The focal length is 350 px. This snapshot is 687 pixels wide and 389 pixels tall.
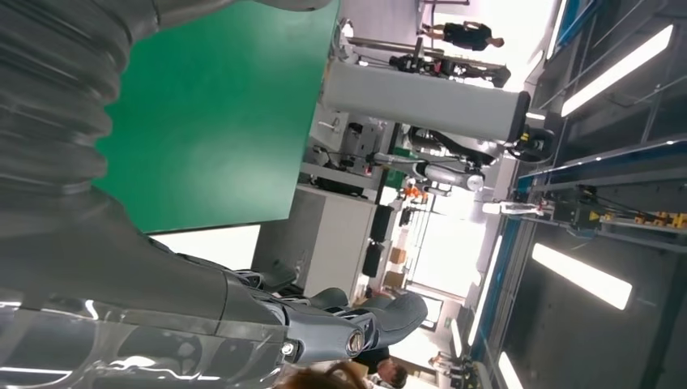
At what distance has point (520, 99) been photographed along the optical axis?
1.360 metres

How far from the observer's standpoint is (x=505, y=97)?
1362 millimetres
